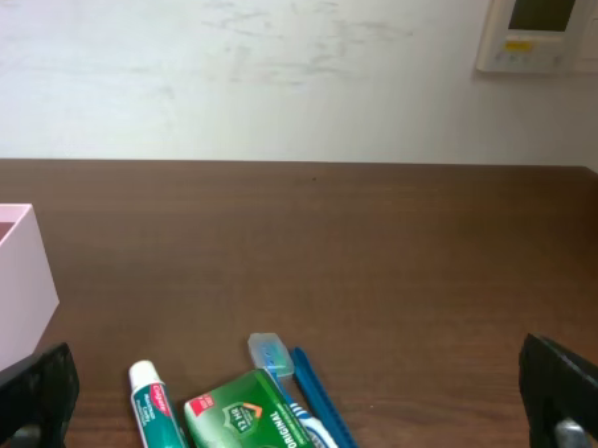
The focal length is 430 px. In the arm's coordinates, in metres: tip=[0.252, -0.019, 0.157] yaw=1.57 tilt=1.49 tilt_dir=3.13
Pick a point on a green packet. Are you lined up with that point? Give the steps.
Green packet: at (240, 416)
Going straight down, the gripper lands: below the picture
Gap right in the picture ~ -0.016 m
Gap up in the picture ~ 0.085 m
Picture right, in the arm's axes = (cos(yaw), sin(yaw)) = (cos(1.57), sin(1.57)) = (0.001, 1.000)
Picture up, in the arm's axes = (-sin(yaw), cos(yaw)) = (-1.000, 0.001)
Move = gap right * picture right + gap up * picture up = -0.016 * (0.001, 1.000) + 0.085 * (-1.000, 0.001) = (-0.085, -0.016) m
New position = tip + move = (0.252, -0.019) + (-0.085, -0.016) = (0.167, -0.035) m
Distance to move = sqrt((-0.085)**2 + (-0.016)**2) = 0.086 m
Lined up (within 0.02 m)? 0.086 >= 0.02, so no
